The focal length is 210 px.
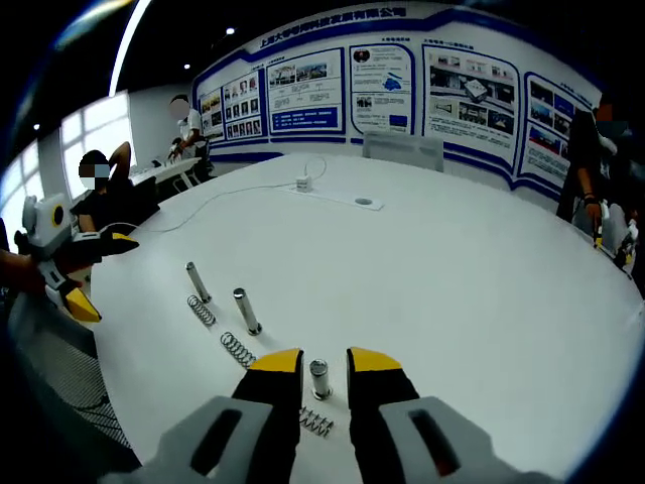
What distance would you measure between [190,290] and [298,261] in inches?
6.55

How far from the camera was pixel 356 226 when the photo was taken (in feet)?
1.289

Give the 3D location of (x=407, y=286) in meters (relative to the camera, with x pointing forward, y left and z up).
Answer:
(0.257, -0.105, -0.048)

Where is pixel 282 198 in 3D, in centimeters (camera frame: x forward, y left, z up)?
(53.0, 11.2, 13.4)

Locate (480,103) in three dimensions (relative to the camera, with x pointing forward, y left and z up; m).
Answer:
(1.153, -1.359, 1.293)

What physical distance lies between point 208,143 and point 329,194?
8.847 feet

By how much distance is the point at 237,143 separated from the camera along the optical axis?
9.991 feet

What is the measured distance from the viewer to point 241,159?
3.213 m

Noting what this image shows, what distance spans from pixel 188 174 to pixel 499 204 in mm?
2666

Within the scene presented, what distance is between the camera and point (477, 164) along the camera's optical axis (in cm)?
149.1

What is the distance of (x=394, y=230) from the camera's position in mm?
378

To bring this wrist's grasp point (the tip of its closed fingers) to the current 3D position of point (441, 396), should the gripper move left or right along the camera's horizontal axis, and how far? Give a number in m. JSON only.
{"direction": "right", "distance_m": 0.100}

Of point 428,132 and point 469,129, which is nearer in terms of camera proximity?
point 469,129

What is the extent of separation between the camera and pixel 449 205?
49.3 centimetres

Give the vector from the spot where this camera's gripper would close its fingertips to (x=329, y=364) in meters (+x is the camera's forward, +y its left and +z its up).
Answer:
(0.051, 0.001, -0.044)

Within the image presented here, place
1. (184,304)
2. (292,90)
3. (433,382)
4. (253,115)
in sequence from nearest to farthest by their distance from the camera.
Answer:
(433,382), (184,304), (292,90), (253,115)

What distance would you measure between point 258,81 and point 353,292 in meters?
3.228

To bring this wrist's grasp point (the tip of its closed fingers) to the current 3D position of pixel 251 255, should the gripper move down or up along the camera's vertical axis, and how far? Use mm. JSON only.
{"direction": "up", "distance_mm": 53}

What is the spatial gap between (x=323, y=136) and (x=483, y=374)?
8.387 ft

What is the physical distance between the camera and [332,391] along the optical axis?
15.3 centimetres

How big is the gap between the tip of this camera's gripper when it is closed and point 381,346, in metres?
0.090

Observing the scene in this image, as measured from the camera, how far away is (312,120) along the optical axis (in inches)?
85.79

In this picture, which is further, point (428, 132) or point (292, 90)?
point (292, 90)

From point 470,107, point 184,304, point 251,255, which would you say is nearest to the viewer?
point 184,304

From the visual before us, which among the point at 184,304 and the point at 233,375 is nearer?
the point at 233,375

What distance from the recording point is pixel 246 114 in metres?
2.602

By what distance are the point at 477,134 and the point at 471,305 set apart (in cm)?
196.6
